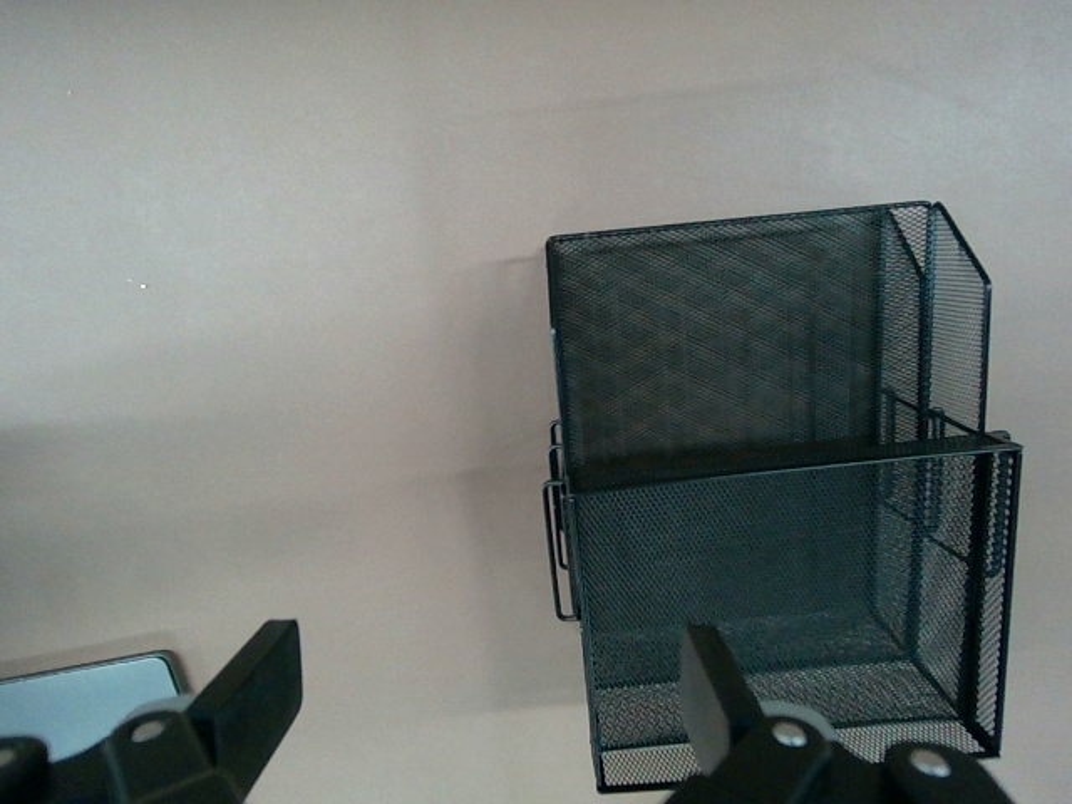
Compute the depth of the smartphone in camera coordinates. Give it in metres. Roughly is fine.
0.54 m
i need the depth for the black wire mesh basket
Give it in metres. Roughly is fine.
0.49 m
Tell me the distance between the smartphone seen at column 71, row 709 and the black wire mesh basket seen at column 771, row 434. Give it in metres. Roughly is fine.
0.62 m
